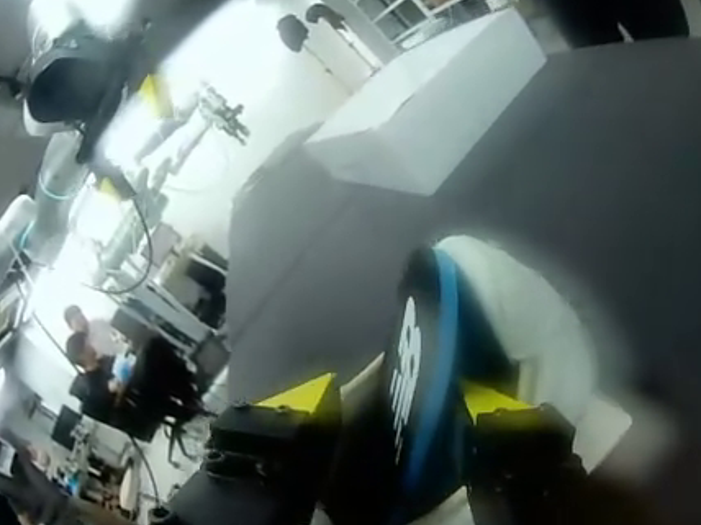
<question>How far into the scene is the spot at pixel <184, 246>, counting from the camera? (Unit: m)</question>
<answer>Looks like 4.073 metres.</answer>
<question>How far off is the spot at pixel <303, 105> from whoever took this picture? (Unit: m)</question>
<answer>I'd estimate 4.292 metres.</answer>
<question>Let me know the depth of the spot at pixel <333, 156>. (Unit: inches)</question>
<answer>Estimated at 21.9 inches.</answer>
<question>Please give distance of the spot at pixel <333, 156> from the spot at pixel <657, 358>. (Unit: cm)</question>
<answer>Approximately 52.7 centimetres.</answer>
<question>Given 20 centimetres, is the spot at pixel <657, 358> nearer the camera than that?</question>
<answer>yes</answer>
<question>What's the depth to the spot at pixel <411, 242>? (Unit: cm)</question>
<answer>Looks like 34.8 centimetres.</answer>
